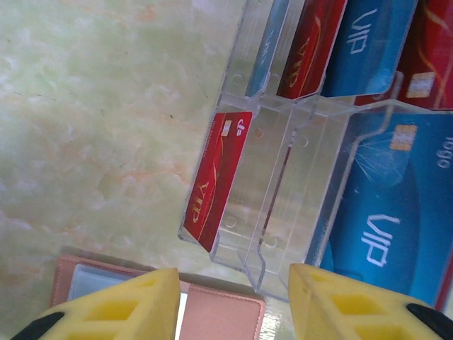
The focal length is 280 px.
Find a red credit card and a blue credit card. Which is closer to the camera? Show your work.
Red credit card: pixel (228, 130), depth ≈ 17.8 cm
Blue credit card: pixel (373, 31), depth ≈ 12.5 cm
Compare the depths: 12.5 < 17.8
Answer: blue credit card
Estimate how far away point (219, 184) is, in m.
0.171
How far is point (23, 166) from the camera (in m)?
0.210
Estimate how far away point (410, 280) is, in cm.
10.0
